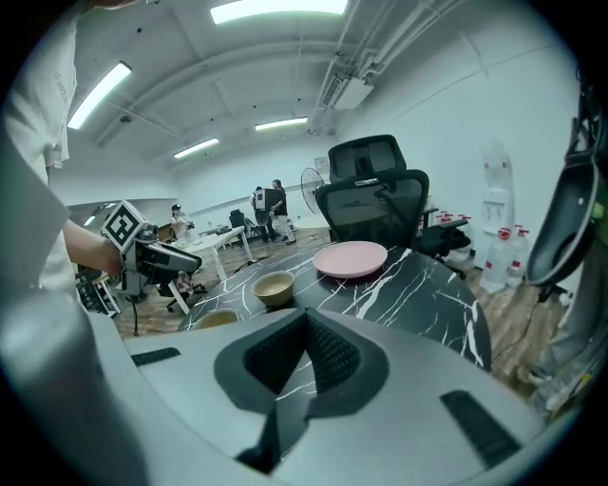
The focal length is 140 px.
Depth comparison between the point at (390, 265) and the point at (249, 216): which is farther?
The point at (249, 216).

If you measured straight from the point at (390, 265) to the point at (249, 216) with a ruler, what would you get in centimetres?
473.0 cm.

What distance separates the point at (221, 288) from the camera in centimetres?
49.2 cm.

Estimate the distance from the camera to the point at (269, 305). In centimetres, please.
34.5 cm.

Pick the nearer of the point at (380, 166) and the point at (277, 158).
The point at (380, 166).

